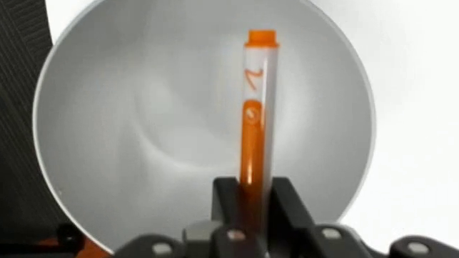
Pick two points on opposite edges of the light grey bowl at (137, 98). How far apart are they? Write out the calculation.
Actual span: about 16.3 cm
Edges: (33, 124), (367, 80)
Span in the image = sqrt((367 - 33)^2 + (124 - 80)^2) = 337 px
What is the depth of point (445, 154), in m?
0.318
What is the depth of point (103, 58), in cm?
29.1
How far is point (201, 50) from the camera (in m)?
0.306
